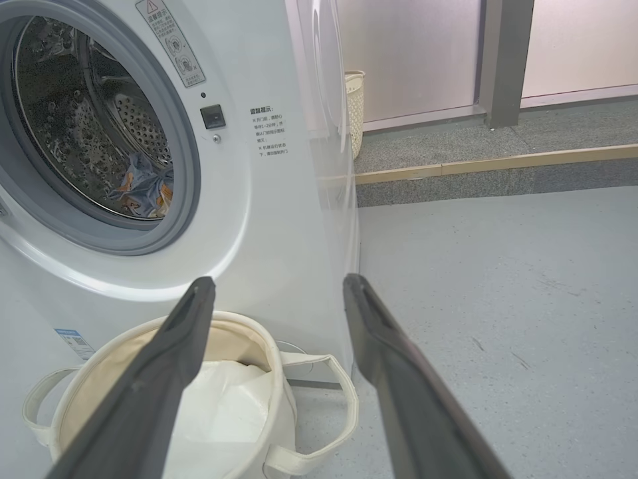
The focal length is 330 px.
In terms of distance from the camera, does the basket at (121, 353) exceed the surface at (417, 46)? (Y/N)
Answer: N
How far off is the surface at (354, 49) from the basket at (121, 353)?
Answer: The distance is about 1154mm.
Compared with the surface at (173, 349), is the surface at (113, 314) farther from the camera? (Y/N)
Answer: Y
